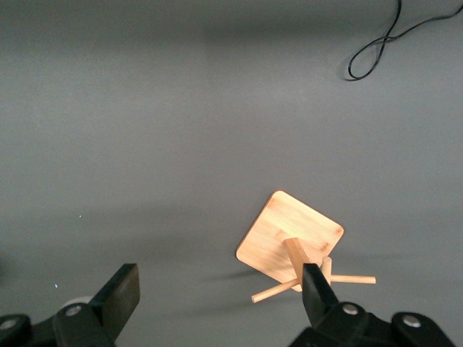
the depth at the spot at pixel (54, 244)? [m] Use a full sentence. Along the camera's viewing axis, the spot at pixel (54, 244) is 0.552 meters out.
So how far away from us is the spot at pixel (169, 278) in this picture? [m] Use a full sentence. The camera depth at the spot at pixel (169, 278) is 0.568 meters.
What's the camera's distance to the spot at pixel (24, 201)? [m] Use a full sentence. From the viewpoint of this photo, the spot at pixel (24, 201) is 0.536 meters away.
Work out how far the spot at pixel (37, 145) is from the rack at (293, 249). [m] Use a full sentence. Measured point to point, the spot at pixel (37, 145) and the rack at (293, 249) are 0.511 meters apart.
